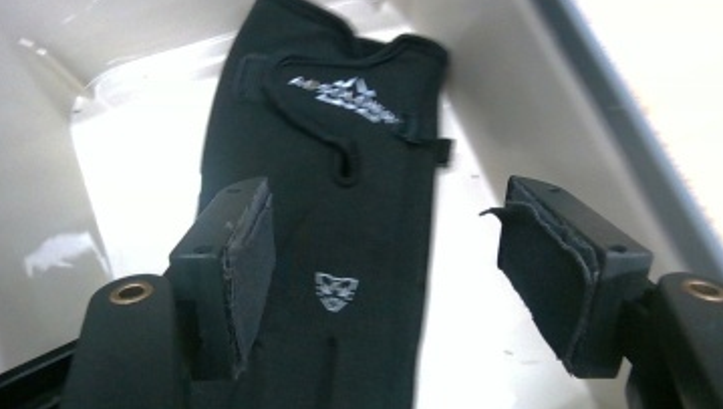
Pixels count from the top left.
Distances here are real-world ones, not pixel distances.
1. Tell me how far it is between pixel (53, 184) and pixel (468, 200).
18.1cm.
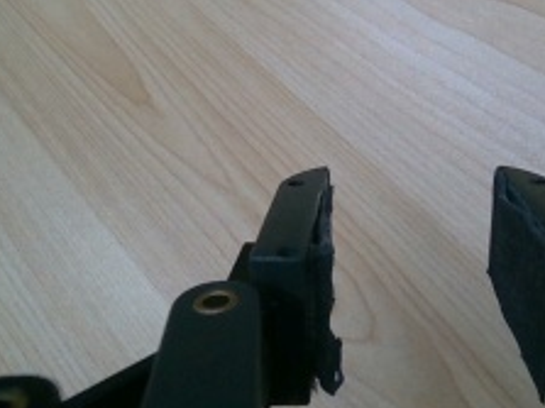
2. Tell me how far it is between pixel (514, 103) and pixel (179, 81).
12.0cm.
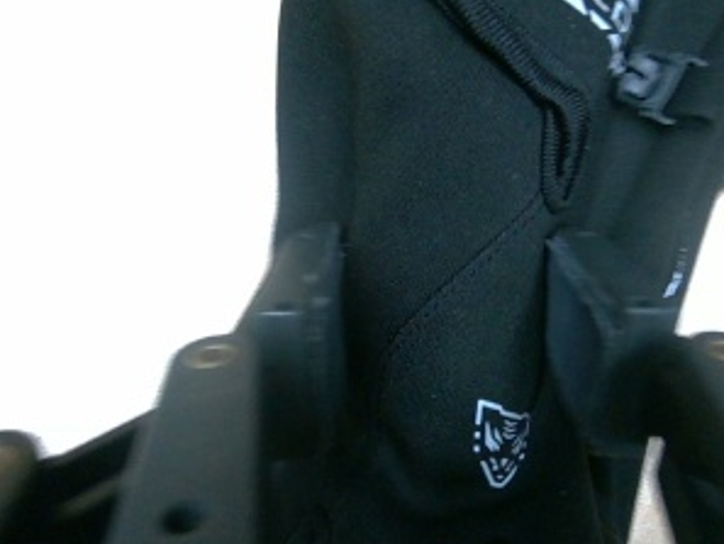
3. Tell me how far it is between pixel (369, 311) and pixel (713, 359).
5.5cm.
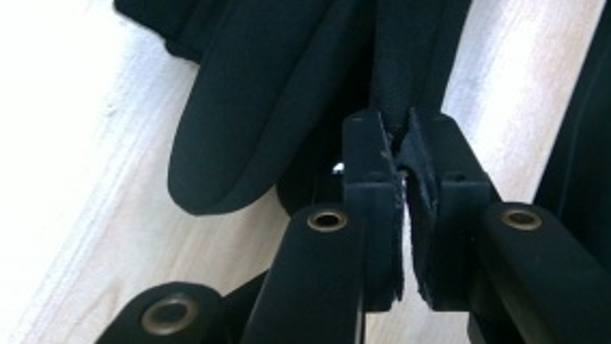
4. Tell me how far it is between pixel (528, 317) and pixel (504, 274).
0.8cm.
